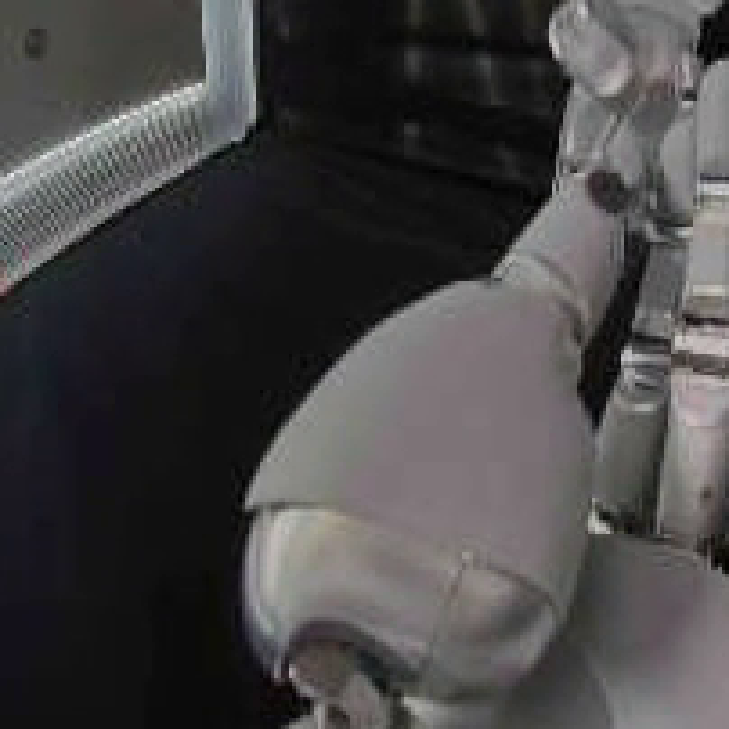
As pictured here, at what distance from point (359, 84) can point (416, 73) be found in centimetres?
24.5

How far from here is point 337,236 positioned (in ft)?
4.71

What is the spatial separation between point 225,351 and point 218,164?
34.24 inches

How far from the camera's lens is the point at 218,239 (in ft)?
4.77

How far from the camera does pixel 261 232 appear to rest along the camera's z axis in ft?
4.81

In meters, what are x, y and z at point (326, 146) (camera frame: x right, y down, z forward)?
(-0.167, -0.649, 1.827)

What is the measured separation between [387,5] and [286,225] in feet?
2.08

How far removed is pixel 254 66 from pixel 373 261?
0.95 metres

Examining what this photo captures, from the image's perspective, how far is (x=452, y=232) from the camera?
1.41 m

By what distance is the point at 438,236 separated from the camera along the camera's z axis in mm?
1403

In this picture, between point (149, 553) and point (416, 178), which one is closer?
point (149, 553)

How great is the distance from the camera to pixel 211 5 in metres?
1.57

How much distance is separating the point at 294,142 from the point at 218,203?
432 mm

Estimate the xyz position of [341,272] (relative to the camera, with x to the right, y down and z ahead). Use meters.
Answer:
(-0.065, -0.193, 1.322)

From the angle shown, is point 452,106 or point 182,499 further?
point 452,106

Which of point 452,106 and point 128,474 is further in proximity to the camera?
point 452,106

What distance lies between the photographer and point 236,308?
1.25 meters

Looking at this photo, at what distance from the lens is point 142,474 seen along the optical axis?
3.119 feet

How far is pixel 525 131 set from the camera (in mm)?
1331

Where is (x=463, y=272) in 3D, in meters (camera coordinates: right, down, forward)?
(0.259, -0.196, 1.279)

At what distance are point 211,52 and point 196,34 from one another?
2.97 inches
